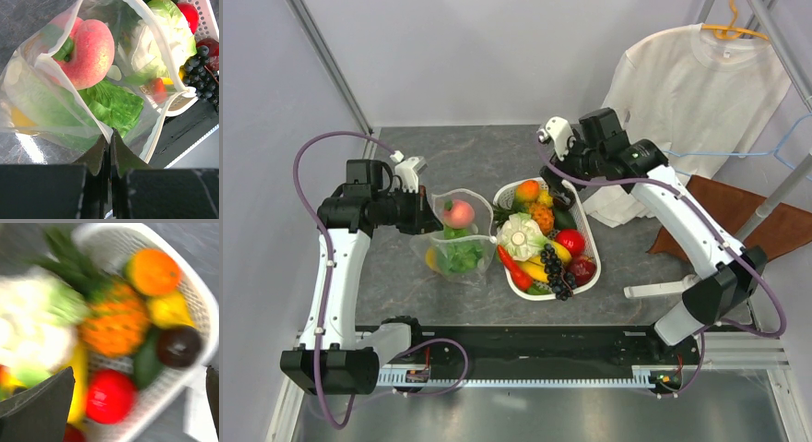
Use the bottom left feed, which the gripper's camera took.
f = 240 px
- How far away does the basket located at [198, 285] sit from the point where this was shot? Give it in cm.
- Depth: 31.4 cm.
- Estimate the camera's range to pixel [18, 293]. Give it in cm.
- About 26.6 cm.
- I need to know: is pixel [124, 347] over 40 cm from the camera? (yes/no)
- no
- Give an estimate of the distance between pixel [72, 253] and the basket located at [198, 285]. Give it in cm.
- Approximately 16.7 cm.
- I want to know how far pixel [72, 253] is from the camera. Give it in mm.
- It's about 290 mm away.
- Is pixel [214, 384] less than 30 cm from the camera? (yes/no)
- yes
